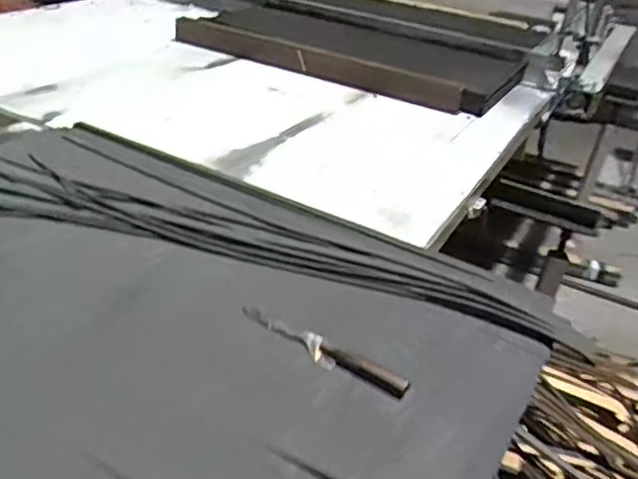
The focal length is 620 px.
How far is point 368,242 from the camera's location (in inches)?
39.82

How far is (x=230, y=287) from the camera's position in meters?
0.86

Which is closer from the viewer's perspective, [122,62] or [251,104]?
[251,104]

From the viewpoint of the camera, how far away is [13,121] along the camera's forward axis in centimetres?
141.9

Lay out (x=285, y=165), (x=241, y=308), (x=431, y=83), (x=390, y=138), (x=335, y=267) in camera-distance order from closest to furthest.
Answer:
(x=241, y=308)
(x=335, y=267)
(x=285, y=165)
(x=390, y=138)
(x=431, y=83)

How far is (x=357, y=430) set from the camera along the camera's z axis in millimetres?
672

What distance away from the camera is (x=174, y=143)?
1369 millimetres

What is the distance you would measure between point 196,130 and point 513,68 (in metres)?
1.00

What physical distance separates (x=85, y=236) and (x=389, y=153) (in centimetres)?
77.8

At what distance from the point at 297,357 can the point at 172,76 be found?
49.96 inches

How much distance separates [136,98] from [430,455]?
4.231ft

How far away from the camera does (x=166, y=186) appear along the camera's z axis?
1096 millimetres

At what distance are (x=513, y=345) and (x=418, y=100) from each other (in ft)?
3.50

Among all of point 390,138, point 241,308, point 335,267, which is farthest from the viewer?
point 390,138

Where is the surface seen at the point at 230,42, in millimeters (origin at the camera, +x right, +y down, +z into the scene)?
(-283, -633, 1996)

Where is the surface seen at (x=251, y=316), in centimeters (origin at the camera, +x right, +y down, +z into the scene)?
(-8.9, 10.1, 81.9)

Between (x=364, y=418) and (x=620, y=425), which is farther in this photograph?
(x=620, y=425)

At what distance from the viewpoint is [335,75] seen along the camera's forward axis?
1865 mm

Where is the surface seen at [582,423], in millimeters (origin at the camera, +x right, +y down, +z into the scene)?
(612, 428, 1476)

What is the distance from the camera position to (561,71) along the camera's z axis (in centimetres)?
184.5

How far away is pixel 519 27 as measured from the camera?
2.26 meters

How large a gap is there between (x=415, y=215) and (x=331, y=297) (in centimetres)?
51.1

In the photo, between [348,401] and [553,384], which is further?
[553,384]
